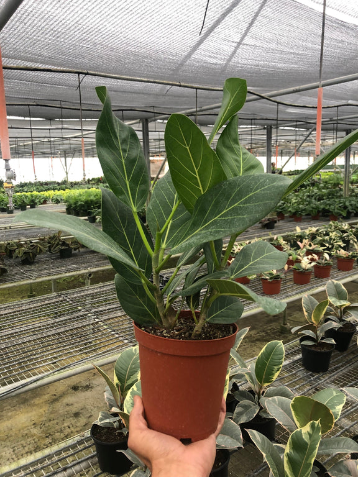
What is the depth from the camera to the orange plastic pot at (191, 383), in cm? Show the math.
Edges: (184, 340), (185, 441)
Actual size parallel to the image plane ≈ 17.2 cm
Apparent size = √((185 - 184)² + (441 - 340)²) = 101 px
Focal length ≈ 370 px
Depth = focal length × actual size / apparent size = 370 × 17.2 / 101 = 63.0 cm
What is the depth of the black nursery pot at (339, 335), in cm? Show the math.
Edges: (326, 337), (354, 323)
Actual size parallel to the image plane ≈ 15.7 cm
Apparent size = √((354 - 326)² + (337 - 323)²) = 31 px
Depth = focal length × actual size / apparent size = 370 × 15.7 / 31 = 187.4 cm
